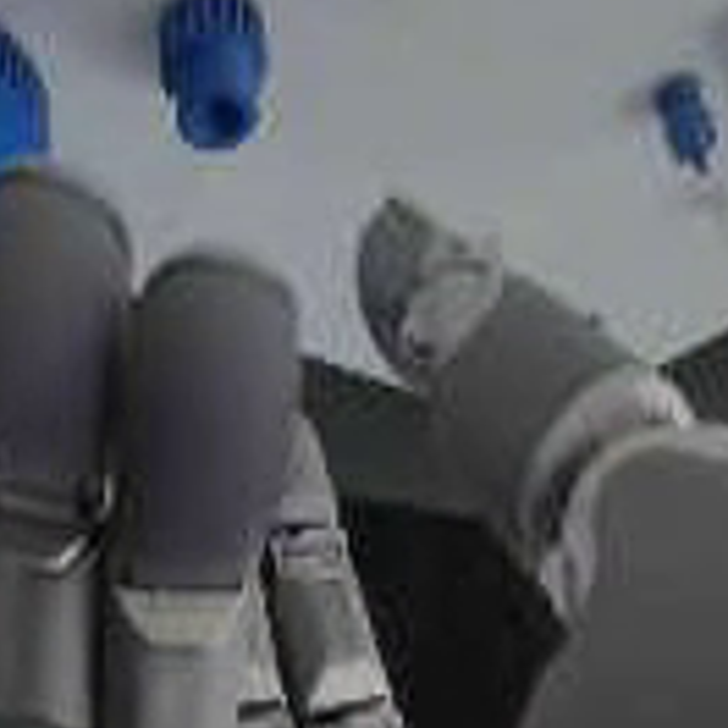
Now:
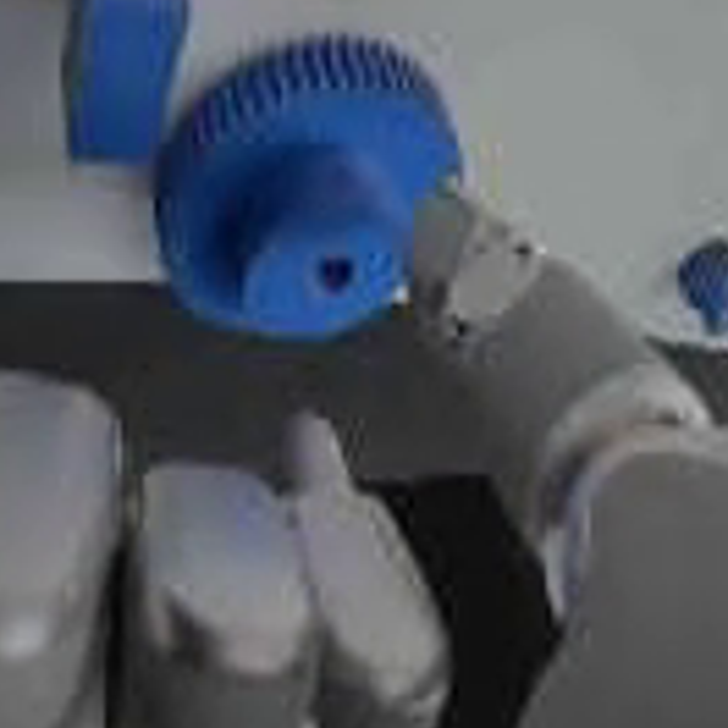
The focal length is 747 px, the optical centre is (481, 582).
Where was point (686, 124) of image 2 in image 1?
[322, 140]
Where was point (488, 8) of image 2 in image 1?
out of view
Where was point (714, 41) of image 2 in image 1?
[337, 53]
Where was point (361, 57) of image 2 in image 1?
out of view
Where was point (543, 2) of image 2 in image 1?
out of view
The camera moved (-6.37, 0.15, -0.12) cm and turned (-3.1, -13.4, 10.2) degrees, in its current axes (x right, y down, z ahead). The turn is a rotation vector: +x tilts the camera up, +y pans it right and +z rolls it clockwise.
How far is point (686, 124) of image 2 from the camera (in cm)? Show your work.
Match in image 1: (322, 140)
Lens distortion: too large to triangulate
Depth by eye ≈ 16.4 cm
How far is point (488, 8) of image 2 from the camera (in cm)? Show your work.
Match in image 1: out of view, so can't triangulate
Depth by eye ≈ 11.7 cm
